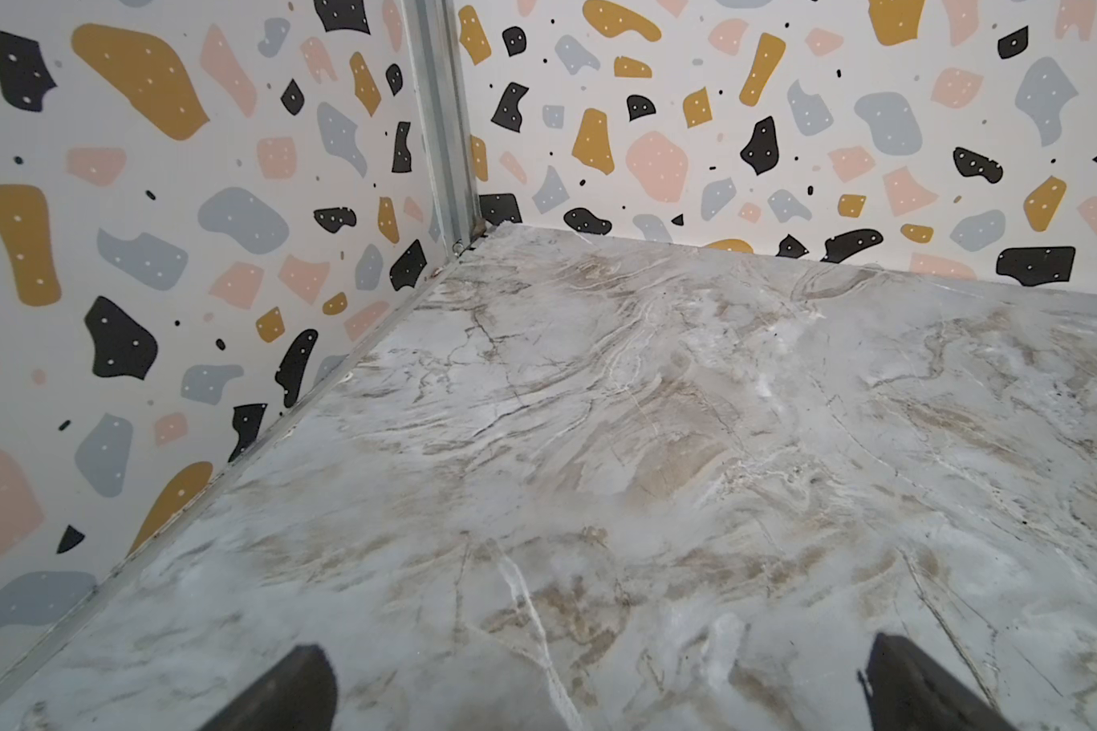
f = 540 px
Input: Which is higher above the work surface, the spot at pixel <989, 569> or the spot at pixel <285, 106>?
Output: The spot at pixel <285, 106>.
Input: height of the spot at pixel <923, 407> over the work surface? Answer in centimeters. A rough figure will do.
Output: 0 centimeters.
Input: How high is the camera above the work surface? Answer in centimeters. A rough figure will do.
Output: 21 centimeters.
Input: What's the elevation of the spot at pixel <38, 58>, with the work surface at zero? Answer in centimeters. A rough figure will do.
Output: 17 centimeters.
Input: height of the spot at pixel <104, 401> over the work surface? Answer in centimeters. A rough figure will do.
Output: 3 centimeters.
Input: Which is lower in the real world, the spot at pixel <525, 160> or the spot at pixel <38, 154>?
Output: The spot at pixel <525, 160>.
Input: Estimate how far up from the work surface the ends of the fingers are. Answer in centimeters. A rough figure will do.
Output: 11 centimeters.
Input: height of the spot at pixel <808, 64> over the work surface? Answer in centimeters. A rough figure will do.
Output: 13 centimeters.
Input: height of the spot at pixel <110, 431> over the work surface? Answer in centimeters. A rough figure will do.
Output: 2 centimeters.
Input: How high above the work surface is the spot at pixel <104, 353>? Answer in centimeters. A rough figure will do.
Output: 5 centimeters.
